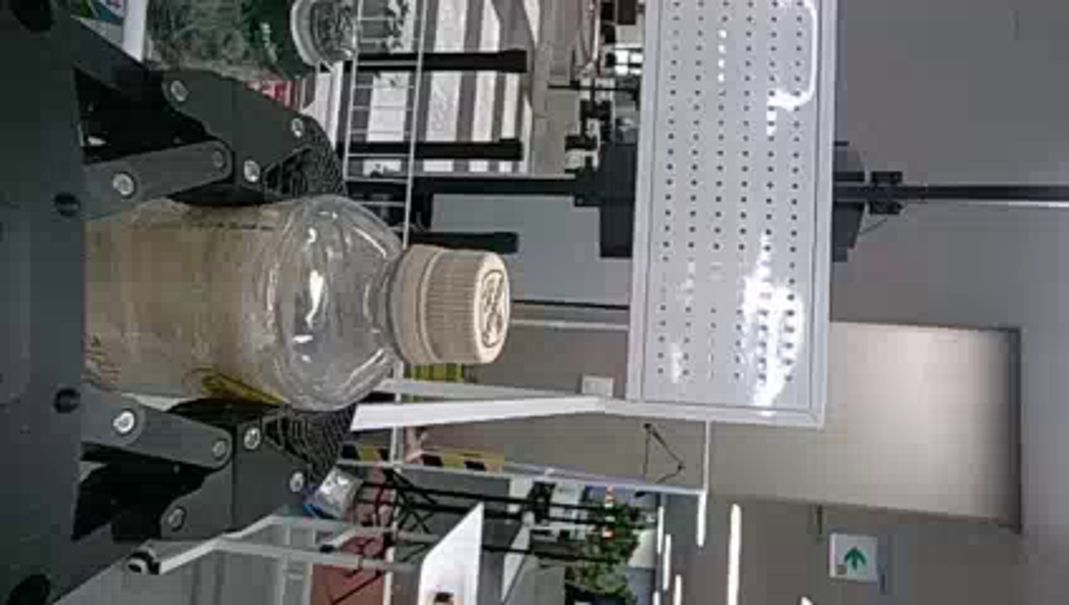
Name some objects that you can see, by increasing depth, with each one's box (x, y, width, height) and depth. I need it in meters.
1. clear plastic container: [149, 0, 206, 81], 0.362 m
2. white perforated panel: [628, 0, 207, 424], 0.543 m
3. green exit sign: [829, 534, 51, 48], 2.769 m

